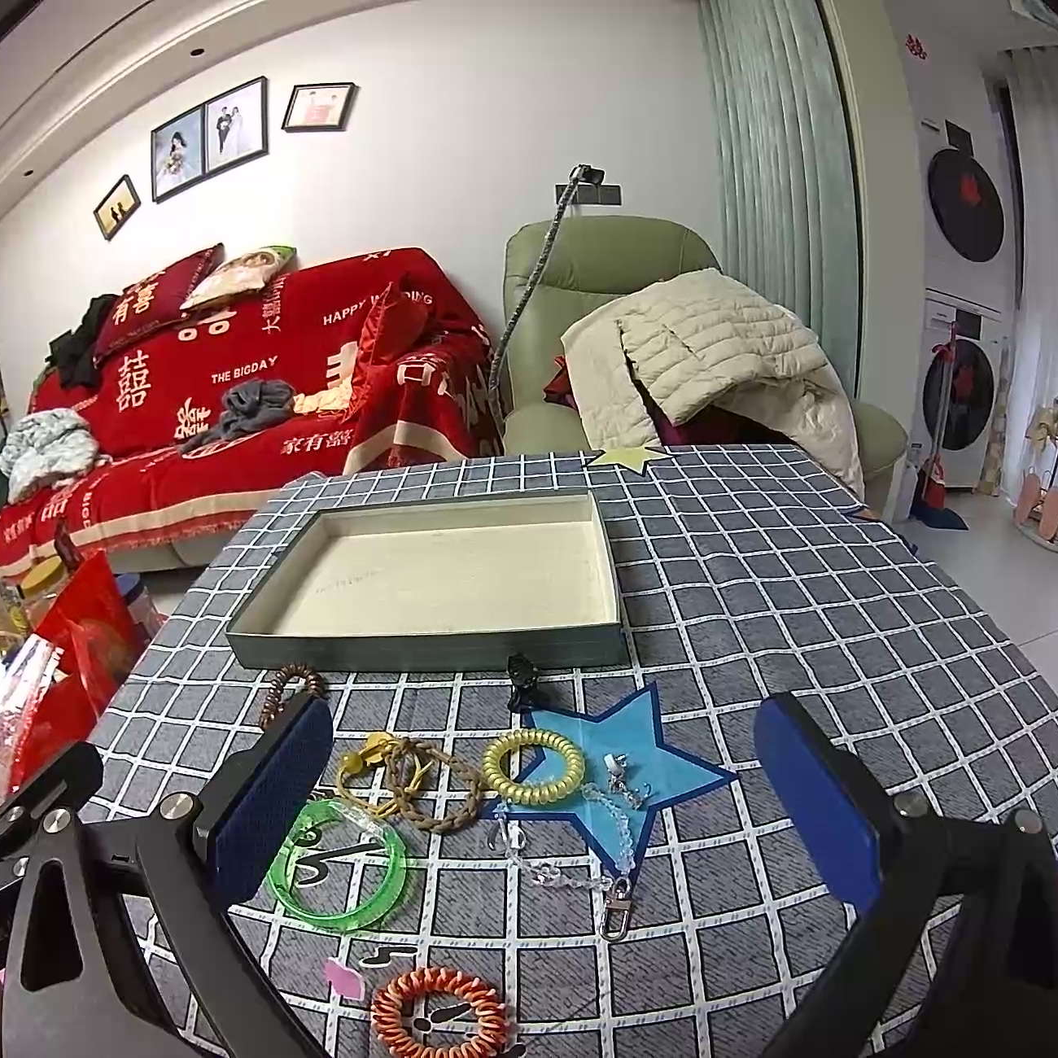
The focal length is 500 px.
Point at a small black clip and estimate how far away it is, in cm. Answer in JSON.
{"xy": [524, 674], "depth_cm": 30.1}
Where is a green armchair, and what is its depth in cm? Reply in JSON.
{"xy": [601, 259], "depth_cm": 134.6}
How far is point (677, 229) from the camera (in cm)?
137.3
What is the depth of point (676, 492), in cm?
55.3
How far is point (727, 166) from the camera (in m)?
1.418
